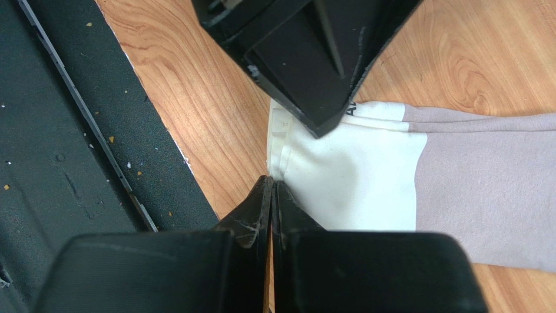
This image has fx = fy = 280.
Q: How far into the scene is the surface at column 532, row 86, counting from the camera in inches? Format: JSON
A: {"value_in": 6.6}
Q: How far away does the surface at column 496, row 163 sit from the point where this was shot in inches? Format: JSON
A: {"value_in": 6.4}
Q: Which is closest to the camera between the surface at column 219, row 160 and the surface at column 247, row 37? Format: JSON
A: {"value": "surface at column 247, row 37"}
Q: Depth reading at the surface at column 331, row 56 in inches? Format: JSON
A: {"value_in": 3.7}
Q: Let me know the depth of the surface at column 485, row 24. Use inches. Format: JSON
A: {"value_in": 6.6}
Q: At what distance from the camera does the surface at column 501, row 97 appear in inches? Format: JSON
A: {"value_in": 6.6}
Q: Judging from the image, how far is the surface at column 532, row 86 from the surface at column 496, row 163 in inches? Format: JSON
A: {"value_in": 2.1}
